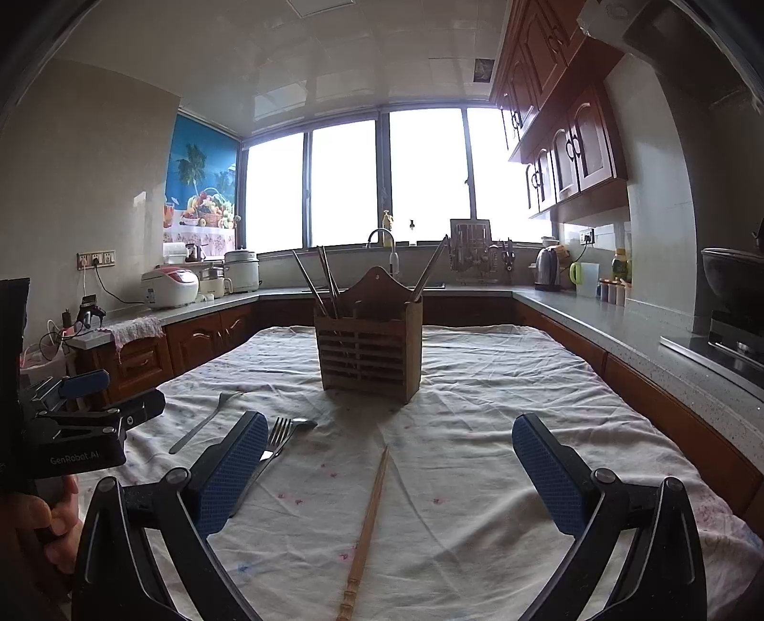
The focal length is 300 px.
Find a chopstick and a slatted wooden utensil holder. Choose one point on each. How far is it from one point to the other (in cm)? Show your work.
Chopstick: pixel (359, 559), depth ≈ 15.5 cm
Slatted wooden utensil holder: pixel (372, 350), depth ≈ 40.5 cm
Gap across the image ≈ 12.7 cm
Depth gap = 40.5 - 15.5 = 25.0 cm
Total distance = √(gap across the image² + depth gap²) = √(12.7² + 25.0²) = 28.0 cm
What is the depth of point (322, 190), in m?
2.222
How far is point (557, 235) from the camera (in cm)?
190.0
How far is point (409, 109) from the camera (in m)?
1.913
